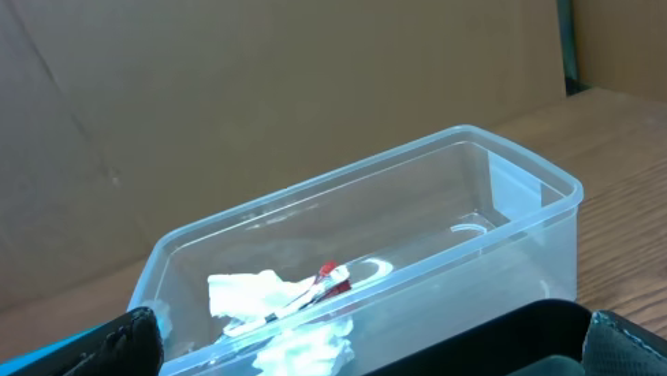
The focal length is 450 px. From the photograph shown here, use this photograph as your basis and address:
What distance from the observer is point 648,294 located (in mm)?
304

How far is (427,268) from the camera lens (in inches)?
10.36

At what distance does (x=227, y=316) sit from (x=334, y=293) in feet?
0.317

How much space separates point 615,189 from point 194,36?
0.502 meters

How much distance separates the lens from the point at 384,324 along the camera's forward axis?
0.933 feet

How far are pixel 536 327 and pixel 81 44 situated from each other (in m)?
0.548

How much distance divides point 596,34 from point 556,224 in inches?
19.03

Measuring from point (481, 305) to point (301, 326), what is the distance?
124 mm

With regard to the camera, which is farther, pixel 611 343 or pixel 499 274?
pixel 499 274

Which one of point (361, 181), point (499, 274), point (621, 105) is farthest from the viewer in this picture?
point (621, 105)

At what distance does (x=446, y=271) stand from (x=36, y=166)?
52.6cm

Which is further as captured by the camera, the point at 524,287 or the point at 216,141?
the point at 216,141

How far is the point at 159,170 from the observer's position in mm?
594

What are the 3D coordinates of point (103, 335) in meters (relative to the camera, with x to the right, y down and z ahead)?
(-0.040, 0.026, 0.082)

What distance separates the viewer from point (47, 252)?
23.89 inches

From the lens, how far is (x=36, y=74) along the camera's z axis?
528mm

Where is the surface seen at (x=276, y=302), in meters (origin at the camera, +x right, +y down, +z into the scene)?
(-0.048, 0.099, 0.394)

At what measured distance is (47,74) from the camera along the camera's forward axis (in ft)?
1.737

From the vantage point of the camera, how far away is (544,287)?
0.305 m

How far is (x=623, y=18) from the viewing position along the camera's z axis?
0.556m

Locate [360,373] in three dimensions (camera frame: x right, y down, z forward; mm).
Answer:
(19, 125, 302)

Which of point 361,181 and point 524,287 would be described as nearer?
point 524,287

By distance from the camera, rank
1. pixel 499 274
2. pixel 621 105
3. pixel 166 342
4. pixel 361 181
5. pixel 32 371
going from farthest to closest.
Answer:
1. pixel 621 105
2. pixel 361 181
3. pixel 166 342
4. pixel 499 274
5. pixel 32 371
